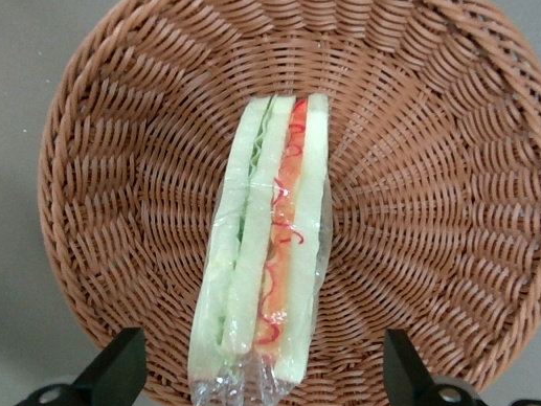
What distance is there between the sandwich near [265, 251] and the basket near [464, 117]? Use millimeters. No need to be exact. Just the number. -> 144
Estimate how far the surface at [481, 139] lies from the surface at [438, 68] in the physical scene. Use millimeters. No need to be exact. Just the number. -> 49
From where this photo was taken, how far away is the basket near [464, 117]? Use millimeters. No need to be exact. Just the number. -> 230
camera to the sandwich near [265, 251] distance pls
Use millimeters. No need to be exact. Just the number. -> 181
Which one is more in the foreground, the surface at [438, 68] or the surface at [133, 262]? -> surface at [438, 68]
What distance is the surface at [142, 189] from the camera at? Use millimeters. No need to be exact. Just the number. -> 275
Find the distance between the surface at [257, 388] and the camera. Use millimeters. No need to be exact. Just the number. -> 165
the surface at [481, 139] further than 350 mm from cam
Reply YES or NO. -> NO
